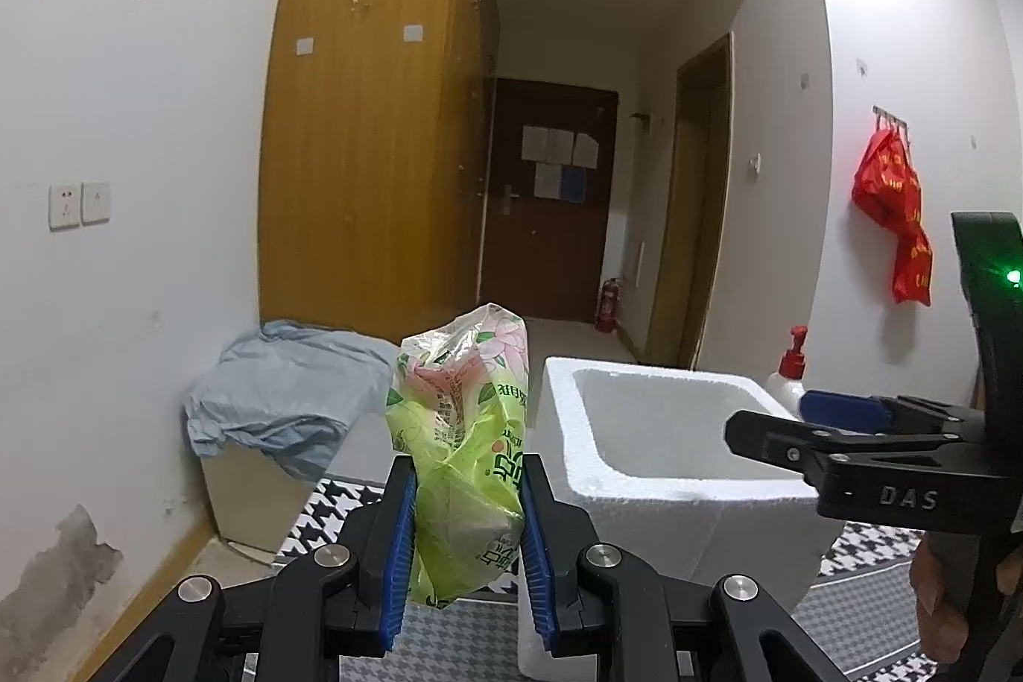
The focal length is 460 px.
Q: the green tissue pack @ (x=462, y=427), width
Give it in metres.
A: 0.030 m
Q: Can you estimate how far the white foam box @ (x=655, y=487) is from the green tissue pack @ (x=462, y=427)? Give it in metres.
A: 0.120 m
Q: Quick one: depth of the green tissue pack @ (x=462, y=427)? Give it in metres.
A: 0.113 m
